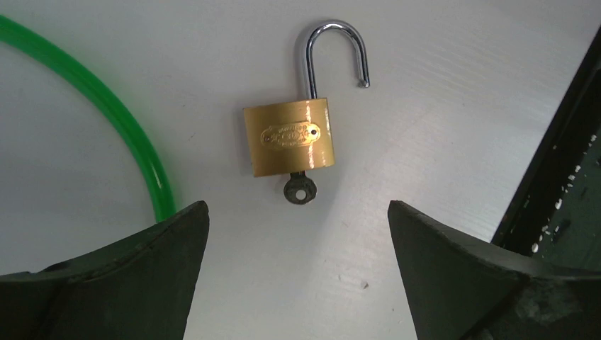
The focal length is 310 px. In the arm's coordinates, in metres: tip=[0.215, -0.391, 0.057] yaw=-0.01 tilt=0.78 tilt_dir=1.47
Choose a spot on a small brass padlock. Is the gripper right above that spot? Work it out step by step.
Small brass padlock: pixel (288, 134)
Going straight down, the gripper lands at: (294, 194)
Offset right in the image ≈ -0.003 m
Offset up in the image ≈ 0.036 m
Image right, in the arm's axes = (cos(yaw), sin(yaw)) = (cos(-0.01), sin(-0.01)) = (1.000, -0.010)
Image up, in the arm's axes = (-sin(yaw), cos(yaw)) = (0.010, 1.000)
Move = offset right · image right + offset up · image up = -0.003 · (1.000, -0.010) + 0.036 · (0.010, 1.000) = (-0.003, 0.036) m
New position = tip + move = (0.215, -0.391) + (-0.003, 0.036) = (0.212, -0.355) m
Distance to move = √((-0.003)² + 0.036²) = 0.036 m
Lined up (within 0.02 m)? 0.036 ≥ 0.02, so no
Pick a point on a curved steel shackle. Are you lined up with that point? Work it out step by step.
Curved steel shackle: pixel (328, 25)
Going straight down, the gripper lands at: (294, 194)
Offset right in the image ≈ 0.021 m
Offset up in the image ≈ 0.098 m
Image right, in the arm's axes = (cos(yaw), sin(yaw)) = (cos(-0.01), sin(-0.01)) = (1.000, -0.010)
Image up, in the arm's axes = (-sin(yaw), cos(yaw)) = (0.010, 1.000)
Move = offset right · image right + offset up · image up = 0.021 · (1.000, -0.010) + 0.098 · (0.010, 1.000) = (0.022, 0.098) m
New position = tip + move = (0.215, -0.391) + (0.022, 0.098) = (0.237, -0.293) m
Distance to move = √(0.022² + 0.098²) = 0.100 m
Lined up (within 0.02 m)? 0.100 ≥ 0.02, so no
